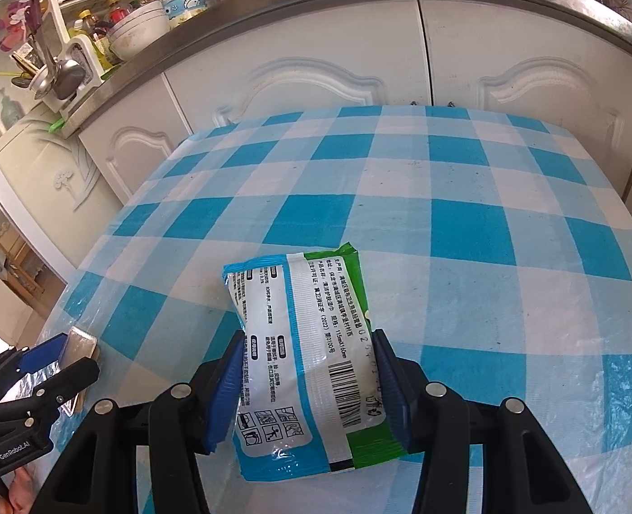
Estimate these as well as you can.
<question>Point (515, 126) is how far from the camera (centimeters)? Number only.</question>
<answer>24.6</answer>
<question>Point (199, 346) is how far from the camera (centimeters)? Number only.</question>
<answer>14.9</answer>
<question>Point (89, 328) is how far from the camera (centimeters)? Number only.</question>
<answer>18.0</answer>
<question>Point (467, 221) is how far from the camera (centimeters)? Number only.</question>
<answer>16.6</answer>
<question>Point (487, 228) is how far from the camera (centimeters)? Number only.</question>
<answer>15.9</answer>
